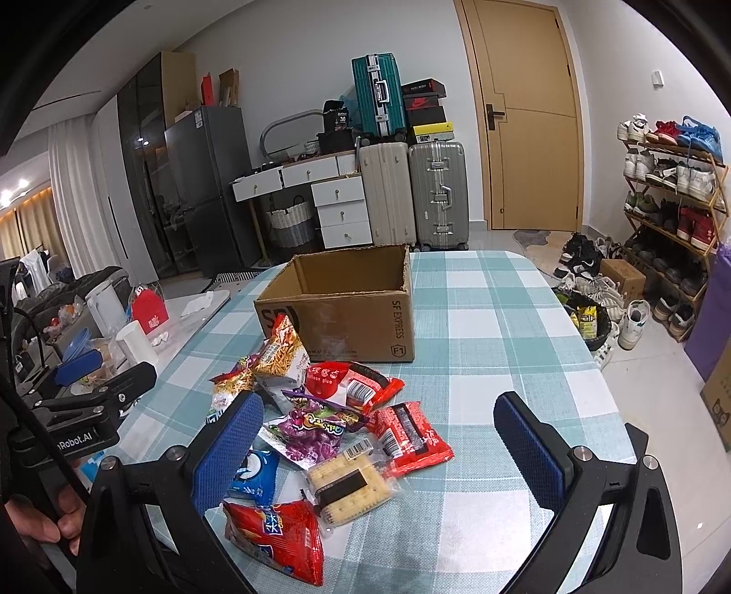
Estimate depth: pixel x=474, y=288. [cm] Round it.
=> 58 centimeters
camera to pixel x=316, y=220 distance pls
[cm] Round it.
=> 231 centimeters
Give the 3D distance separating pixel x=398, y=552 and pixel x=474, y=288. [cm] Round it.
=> 51 centimeters
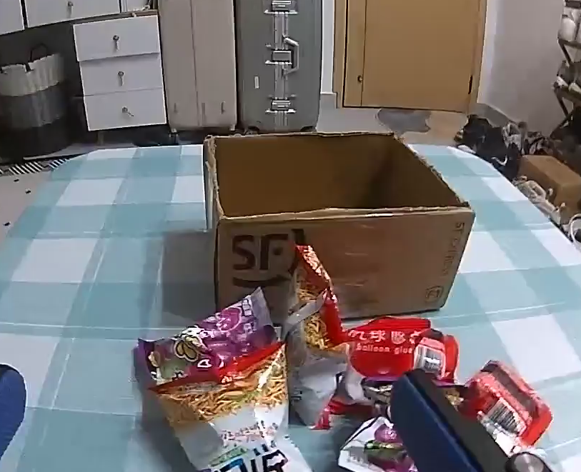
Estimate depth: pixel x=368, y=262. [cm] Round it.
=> 42 centimeters
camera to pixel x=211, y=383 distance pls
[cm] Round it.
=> 30 centimeters
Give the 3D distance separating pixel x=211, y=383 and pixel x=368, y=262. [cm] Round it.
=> 20 centimeters
